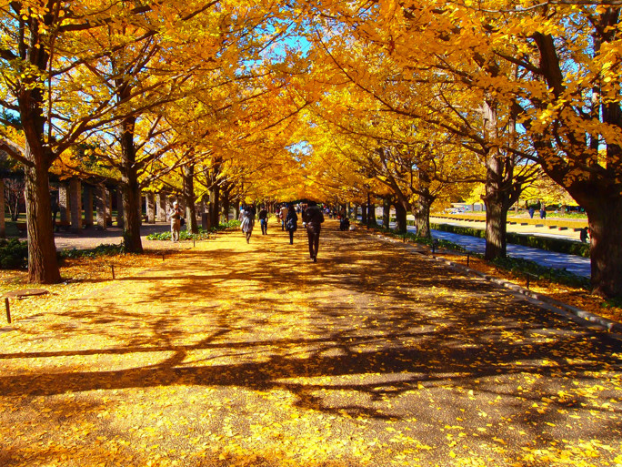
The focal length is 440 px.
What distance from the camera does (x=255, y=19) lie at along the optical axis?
7796 millimetres

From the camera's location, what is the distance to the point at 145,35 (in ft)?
24.8

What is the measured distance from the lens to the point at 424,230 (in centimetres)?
2175

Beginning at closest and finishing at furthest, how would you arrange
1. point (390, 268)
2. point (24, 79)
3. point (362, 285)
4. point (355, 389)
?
1. point (355, 389)
2. point (24, 79)
3. point (362, 285)
4. point (390, 268)

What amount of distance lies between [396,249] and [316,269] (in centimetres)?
699

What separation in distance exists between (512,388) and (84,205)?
36698mm

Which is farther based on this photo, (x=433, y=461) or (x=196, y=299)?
(x=196, y=299)

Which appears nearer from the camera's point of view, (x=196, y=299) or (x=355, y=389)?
(x=355, y=389)

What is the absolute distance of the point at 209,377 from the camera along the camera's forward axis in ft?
14.2

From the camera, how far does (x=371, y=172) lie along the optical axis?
20868 millimetres

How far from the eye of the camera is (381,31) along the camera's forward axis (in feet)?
20.0

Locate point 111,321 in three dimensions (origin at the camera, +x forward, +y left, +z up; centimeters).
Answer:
(615, 297, -131)

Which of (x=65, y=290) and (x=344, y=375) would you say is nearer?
(x=344, y=375)

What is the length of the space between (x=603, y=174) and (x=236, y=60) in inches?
262

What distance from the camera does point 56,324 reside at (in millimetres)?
5874

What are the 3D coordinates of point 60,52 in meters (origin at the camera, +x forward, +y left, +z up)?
(6.86, 4.21, 3.04)

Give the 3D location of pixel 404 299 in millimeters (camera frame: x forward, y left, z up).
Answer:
(8412, -1671, -1232)

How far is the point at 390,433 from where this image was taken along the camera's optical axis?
341 centimetres

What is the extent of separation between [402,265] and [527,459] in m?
10.2

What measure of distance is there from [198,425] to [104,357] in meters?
2.00

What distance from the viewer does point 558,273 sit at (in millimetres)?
11146

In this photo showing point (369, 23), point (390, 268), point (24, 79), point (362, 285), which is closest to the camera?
point (369, 23)

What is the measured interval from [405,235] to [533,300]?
14168 millimetres
